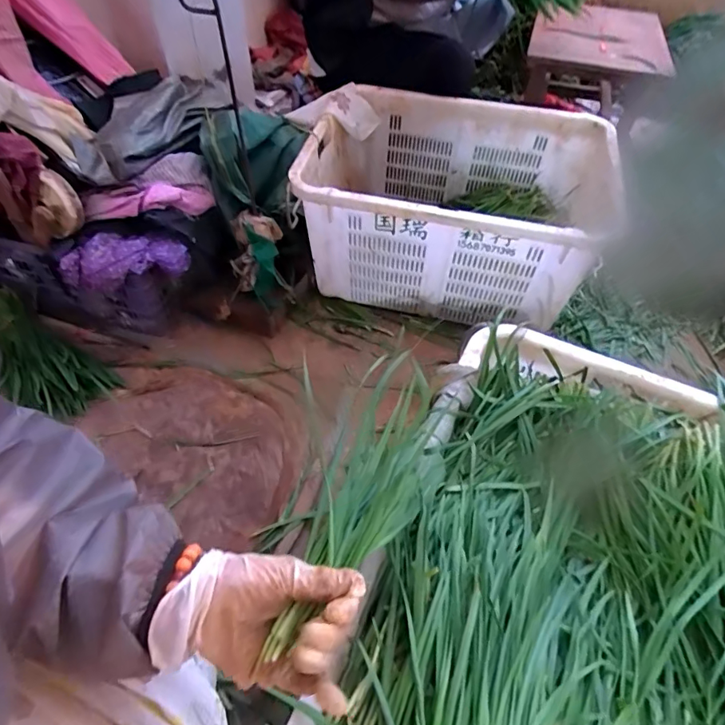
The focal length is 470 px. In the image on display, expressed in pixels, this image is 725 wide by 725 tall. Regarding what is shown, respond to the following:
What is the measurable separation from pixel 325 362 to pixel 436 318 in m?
0.300

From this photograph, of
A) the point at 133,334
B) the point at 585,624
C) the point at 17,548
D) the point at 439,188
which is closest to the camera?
the point at 17,548

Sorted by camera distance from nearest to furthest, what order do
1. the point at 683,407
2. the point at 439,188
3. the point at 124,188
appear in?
the point at 683,407 < the point at 124,188 < the point at 439,188

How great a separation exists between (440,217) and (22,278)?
914 millimetres

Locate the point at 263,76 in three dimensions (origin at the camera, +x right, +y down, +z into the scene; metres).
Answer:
(-0.373, -1.075, 1.751)

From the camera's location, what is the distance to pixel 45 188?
839mm

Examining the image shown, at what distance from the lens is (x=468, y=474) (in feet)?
2.013

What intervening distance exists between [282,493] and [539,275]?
686 millimetres

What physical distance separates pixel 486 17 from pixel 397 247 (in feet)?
2.589

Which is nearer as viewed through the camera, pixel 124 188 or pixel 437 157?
pixel 124 188

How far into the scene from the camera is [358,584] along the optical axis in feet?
1.006

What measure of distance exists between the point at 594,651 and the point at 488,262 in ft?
2.358

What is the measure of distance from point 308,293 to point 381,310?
0.642ft

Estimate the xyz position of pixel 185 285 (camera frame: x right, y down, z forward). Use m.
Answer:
(-0.425, -0.185, 1.121)

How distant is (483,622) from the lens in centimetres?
43.5

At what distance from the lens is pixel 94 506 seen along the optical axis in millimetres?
326

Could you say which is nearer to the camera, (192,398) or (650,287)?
(192,398)

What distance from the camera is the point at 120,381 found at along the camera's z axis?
1.013 metres

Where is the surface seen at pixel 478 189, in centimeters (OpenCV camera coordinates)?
(32.1, -47.8, 129.1)

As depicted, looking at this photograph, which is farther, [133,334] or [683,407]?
[133,334]

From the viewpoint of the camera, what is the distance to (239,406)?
3.193 ft

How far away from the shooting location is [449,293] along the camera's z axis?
3.554 ft

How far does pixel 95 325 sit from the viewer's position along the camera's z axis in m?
1.091
